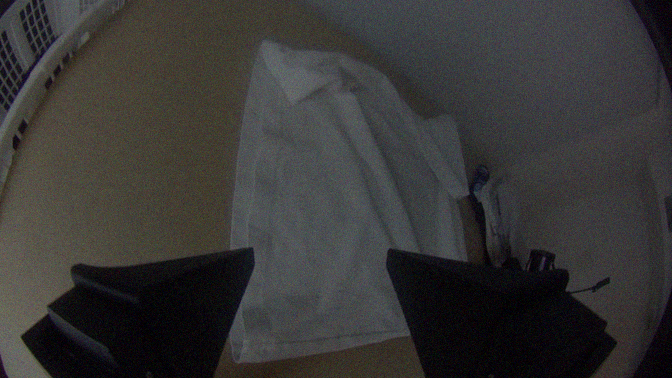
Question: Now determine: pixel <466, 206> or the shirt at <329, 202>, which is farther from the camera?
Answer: pixel <466, 206>

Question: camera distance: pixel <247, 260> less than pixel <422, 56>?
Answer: yes

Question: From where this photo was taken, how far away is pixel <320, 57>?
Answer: 309 mm

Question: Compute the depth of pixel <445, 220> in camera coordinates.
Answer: 463 mm

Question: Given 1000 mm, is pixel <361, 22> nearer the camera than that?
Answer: yes

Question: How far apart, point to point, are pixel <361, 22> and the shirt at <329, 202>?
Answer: 556 mm

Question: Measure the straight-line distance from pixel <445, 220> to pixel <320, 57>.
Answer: 383 mm

